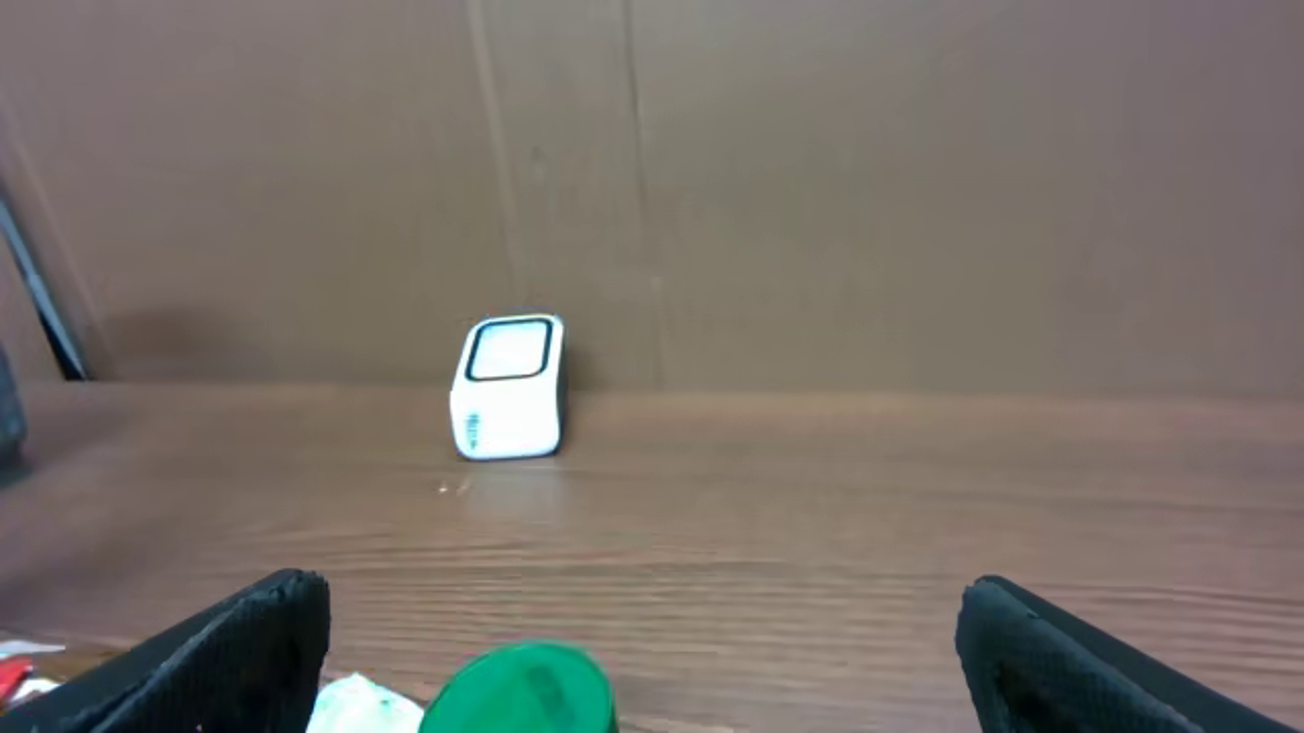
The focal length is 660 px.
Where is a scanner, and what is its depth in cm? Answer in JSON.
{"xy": [506, 387], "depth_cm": 54.6}
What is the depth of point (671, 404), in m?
0.631
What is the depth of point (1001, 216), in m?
0.531
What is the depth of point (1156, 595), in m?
0.348
